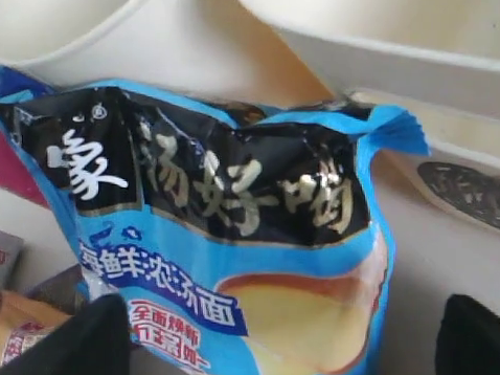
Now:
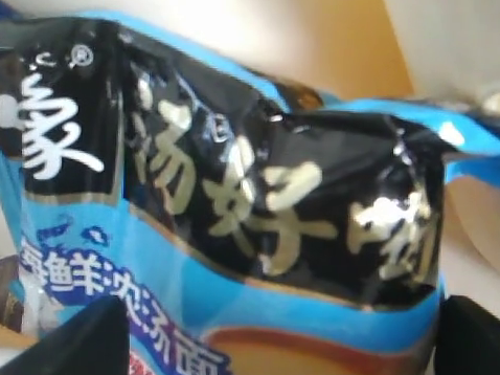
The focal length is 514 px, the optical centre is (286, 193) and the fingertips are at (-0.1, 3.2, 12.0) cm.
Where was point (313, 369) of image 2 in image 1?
[290, 296]
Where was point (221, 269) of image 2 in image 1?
[216, 238]
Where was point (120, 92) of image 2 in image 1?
[129, 131]
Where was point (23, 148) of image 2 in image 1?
[70, 180]
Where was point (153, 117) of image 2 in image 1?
[154, 145]
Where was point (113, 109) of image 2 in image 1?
[126, 144]
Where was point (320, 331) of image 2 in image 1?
[287, 268]
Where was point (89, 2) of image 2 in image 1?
[97, 75]
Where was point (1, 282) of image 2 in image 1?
[68, 287]
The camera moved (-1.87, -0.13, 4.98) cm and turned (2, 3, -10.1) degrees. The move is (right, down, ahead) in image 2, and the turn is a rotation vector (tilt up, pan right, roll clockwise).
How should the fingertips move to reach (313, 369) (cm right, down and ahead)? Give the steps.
Same point in image 1: (290, 296)
Lens distortion: small
With the camera's turn undone = (290, 296) rotated by (-2, -3, 10.1) degrees = (243, 312)
Disparity in x = 243 - 313 = -70 px
Pixels from centre = 243 - 286 = -43 px
Depth = (focal length × move right - pixels from centre × move ahead) / disparity = (514 × (-1.87) - (-43) × 4.98) / (-70) = (-961.18 - (-214.14)) / (-70) = -747.04 / (-70) = 10.7 cm
Right of the camera = (x - centre x) × depth / focal length = (313 - 286) × 10.7 / 514 = 0.6 cm
Down from the camera = (y - centre y) × depth / focal length = (369 - 193) × 10.7 / 514 = 3.7 cm
From the fingertips = (right, down, depth) - fingertips = (0.6, 3.7, 10.7) - (-0.1, 3.2, 12.0) = (0.7, 0.5, -1.3) cm
Between the fingers? yes
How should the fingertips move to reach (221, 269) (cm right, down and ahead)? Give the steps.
Same point in image 1: (216, 238)
Lens distortion: small
With the camera's turn undone = (216, 238) rotated by (-2, -3, 10.1) degrees = (180, 241)
Disparity in x = 180 - 221 = -41 px
Pixels from centre = 180 - 286 = -106 px
Depth = (focal length × move right - pixels from centre × move ahead) / disparity = (514 × (-1.87) - (-106) × 4.98) / (-41) = (-961.18 - (-527.88)) / (-41) = -433.3 / (-41) = 10.6 cm
Right of the camera = (x - centre x) × depth / focal length = (221 - 286) × 10.6 / 514 = -1.3 cm
Down from the camera = (y - centre y) × depth / focal length = (269 - 193) × 10.6 / 514 = 1.6 cm
From the fingertips = (right, down, depth) - fingertips = (-1.3, 1.6, 10.6) - (-0.1, 3.2, 12.0) = (-1.2, -1.6, -1.4) cm
Between the fingers? no
